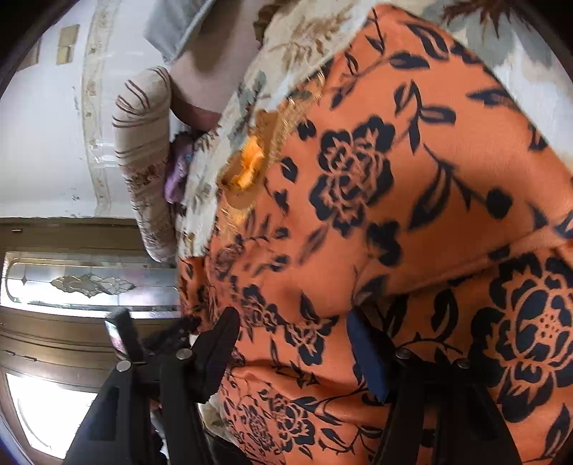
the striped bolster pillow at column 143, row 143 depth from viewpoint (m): 0.377
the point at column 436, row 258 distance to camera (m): 0.082
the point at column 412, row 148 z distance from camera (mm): 90
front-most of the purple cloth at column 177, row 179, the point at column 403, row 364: point at column 403, row 364
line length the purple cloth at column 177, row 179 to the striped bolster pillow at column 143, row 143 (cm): 17.4
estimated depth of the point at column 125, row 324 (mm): 204
